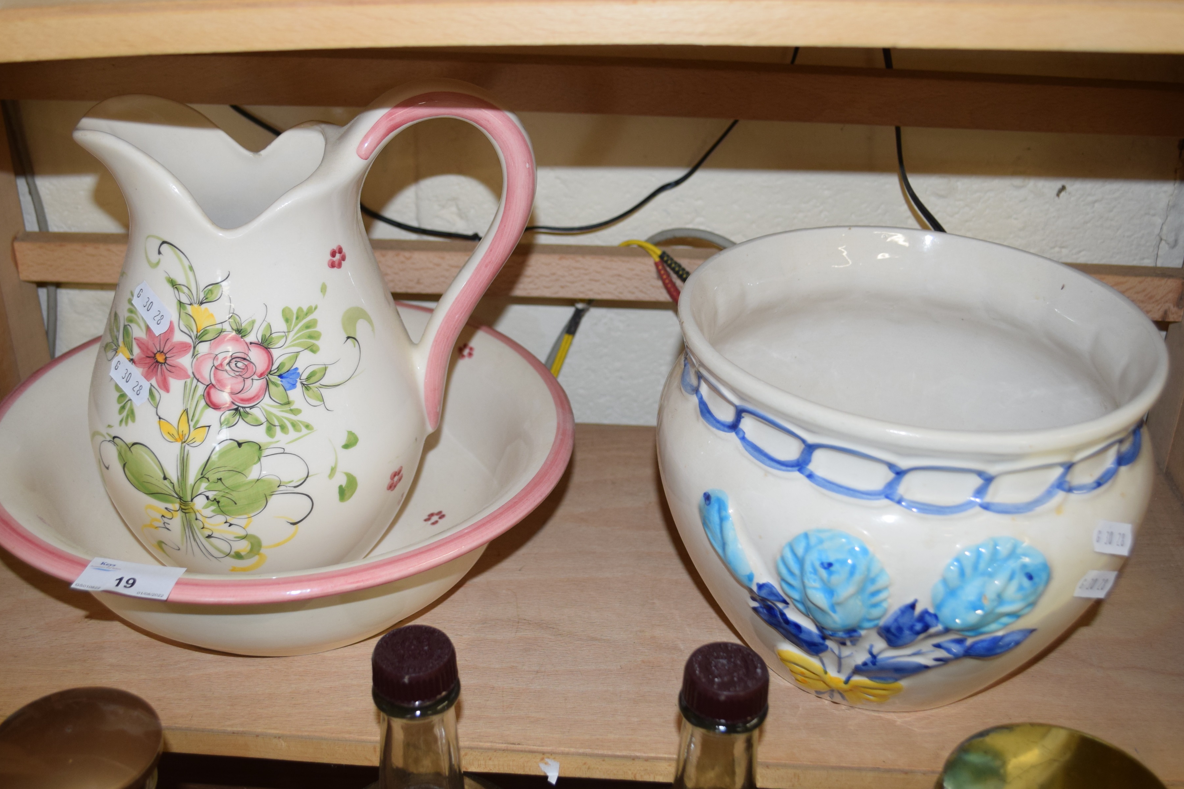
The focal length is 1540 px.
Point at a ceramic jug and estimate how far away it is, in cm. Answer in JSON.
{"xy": [269, 332], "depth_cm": 76.0}
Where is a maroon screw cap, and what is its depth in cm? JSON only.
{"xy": [726, 683], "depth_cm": 64.5}
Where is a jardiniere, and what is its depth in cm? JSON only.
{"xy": [904, 454], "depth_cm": 66.7}
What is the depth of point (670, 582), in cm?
87.3
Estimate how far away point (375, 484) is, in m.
0.80
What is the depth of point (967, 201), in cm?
100.4
